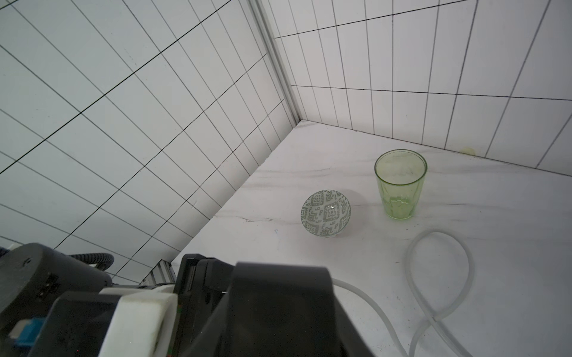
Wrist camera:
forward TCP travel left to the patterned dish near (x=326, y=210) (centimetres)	36.7
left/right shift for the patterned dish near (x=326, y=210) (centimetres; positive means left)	-12.0
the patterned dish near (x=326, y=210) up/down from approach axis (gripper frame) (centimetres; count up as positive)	-21.2
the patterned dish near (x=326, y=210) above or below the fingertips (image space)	above
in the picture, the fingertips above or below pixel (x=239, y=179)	below
